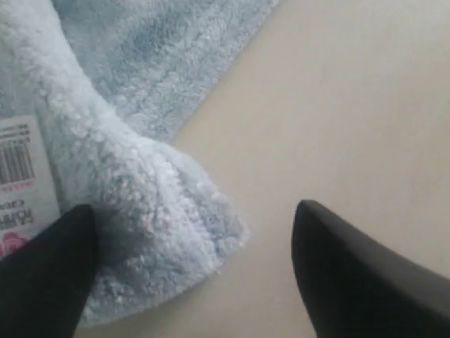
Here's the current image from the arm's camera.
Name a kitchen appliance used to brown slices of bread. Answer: A toaster
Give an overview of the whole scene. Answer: A fluffy light blue towel with a printed label lies on a plain beige surface. Two dark, blurry gripper fingers reach in from the bottom of the view, one of them in front of part of the towel.
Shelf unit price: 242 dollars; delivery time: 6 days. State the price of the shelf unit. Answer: 242 dollars
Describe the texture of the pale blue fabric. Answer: It has a soft, fuzzy, plush-looking texture.
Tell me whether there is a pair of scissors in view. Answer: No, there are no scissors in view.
The gripper should point straight at the towel at pixel column 140, row 162. How far must it move in each in-plane direction? Answer: 1.8cm to the left, 2.6cm up
